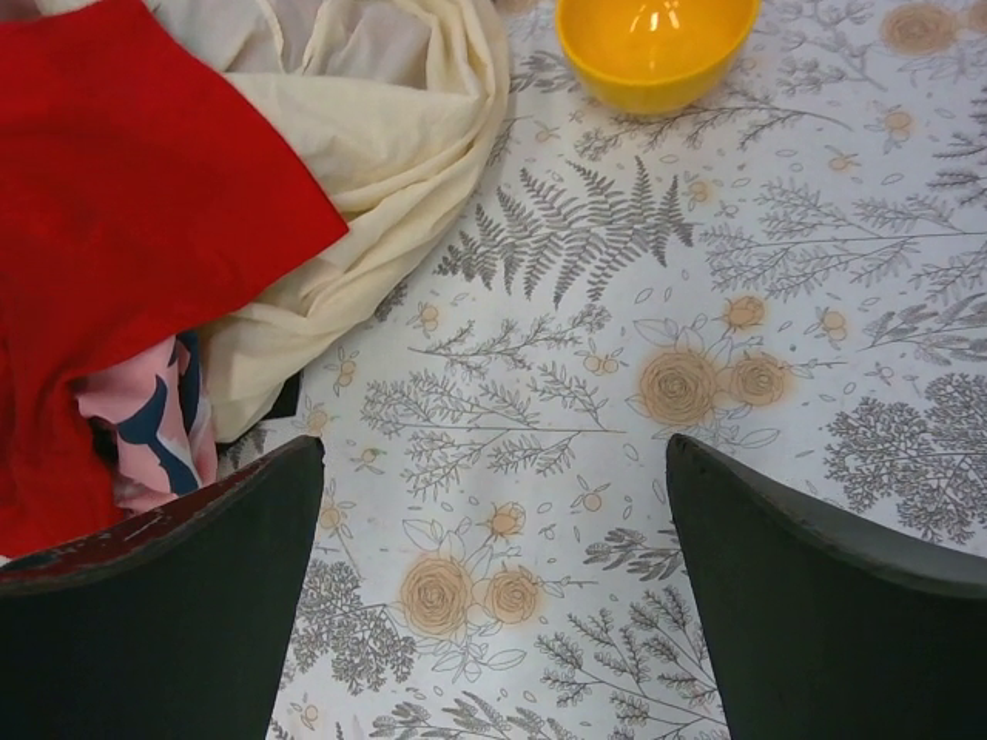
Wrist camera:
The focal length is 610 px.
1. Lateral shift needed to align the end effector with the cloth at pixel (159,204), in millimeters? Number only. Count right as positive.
-161
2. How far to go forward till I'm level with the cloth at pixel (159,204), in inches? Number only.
6.6
